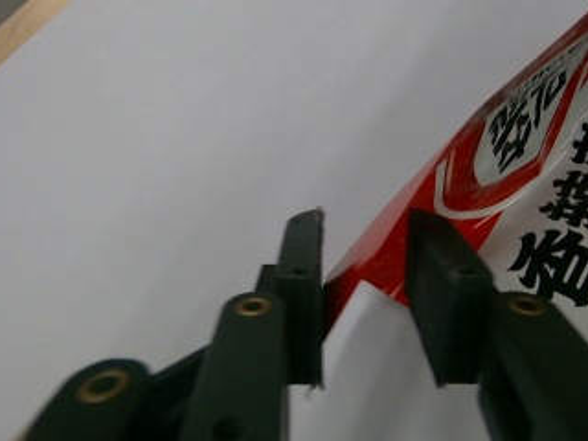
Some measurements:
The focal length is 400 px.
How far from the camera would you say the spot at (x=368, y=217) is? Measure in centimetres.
16.4
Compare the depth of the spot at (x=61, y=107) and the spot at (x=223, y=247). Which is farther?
spot at (x=61, y=107)
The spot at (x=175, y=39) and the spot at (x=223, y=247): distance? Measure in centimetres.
15.0
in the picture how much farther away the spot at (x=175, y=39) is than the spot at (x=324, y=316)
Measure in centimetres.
16.4
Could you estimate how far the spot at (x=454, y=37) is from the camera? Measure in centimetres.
19.5
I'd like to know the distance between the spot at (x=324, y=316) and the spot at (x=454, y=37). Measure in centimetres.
17.4
